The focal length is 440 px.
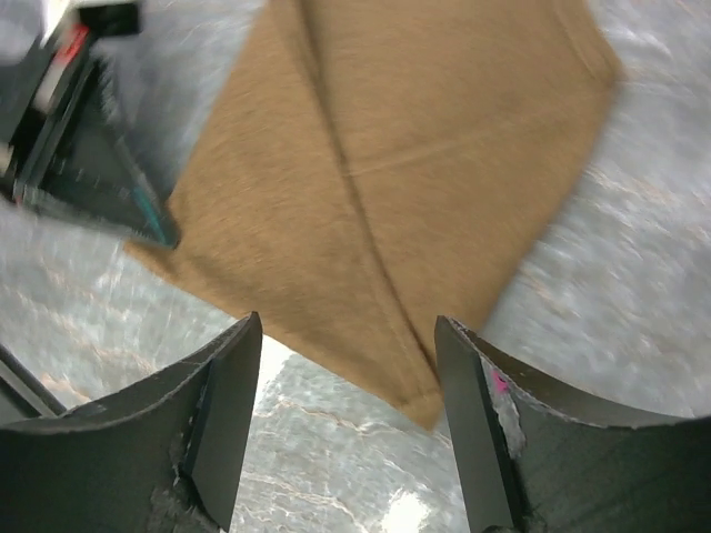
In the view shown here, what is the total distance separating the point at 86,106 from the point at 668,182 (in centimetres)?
34.2

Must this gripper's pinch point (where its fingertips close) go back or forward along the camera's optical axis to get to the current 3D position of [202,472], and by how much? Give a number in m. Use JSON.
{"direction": "back", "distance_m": 0.057}

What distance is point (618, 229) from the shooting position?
0.793 feet

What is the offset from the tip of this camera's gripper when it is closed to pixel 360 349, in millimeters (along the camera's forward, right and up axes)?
(107, 6, -27)

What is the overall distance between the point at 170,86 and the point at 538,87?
0.253 m

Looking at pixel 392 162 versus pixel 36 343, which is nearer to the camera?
pixel 392 162

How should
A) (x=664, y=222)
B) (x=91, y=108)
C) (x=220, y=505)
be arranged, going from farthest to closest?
1. (x=91, y=108)
2. (x=664, y=222)
3. (x=220, y=505)

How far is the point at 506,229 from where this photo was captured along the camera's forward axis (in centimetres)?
25.3

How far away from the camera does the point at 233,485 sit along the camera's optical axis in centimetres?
11.5

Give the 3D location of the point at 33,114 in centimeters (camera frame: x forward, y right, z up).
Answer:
(24.0, -17.8, 8.5)

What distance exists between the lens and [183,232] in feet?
0.942

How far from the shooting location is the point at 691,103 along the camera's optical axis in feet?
0.796

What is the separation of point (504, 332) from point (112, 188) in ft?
0.821

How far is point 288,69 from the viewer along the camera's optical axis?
0.293 metres

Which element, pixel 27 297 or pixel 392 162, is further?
pixel 27 297

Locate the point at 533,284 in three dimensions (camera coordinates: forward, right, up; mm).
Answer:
(247, 103, -10)

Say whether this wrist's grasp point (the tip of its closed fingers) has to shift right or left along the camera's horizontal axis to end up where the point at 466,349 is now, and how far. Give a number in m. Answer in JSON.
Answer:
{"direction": "right", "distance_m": 0.031}

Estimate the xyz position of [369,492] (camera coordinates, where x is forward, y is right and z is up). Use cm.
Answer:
(25.0, 0.9, -13.0)

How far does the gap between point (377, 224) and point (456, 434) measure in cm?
16.0

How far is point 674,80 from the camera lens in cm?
24.6

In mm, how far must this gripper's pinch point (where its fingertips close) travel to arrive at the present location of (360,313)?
109

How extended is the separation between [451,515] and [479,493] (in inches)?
6.42

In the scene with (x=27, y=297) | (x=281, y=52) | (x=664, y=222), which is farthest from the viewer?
(x=27, y=297)

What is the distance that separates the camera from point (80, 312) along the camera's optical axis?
30.6 cm

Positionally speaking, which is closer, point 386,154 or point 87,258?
point 386,154

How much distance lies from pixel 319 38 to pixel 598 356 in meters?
0.265

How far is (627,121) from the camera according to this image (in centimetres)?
24.9
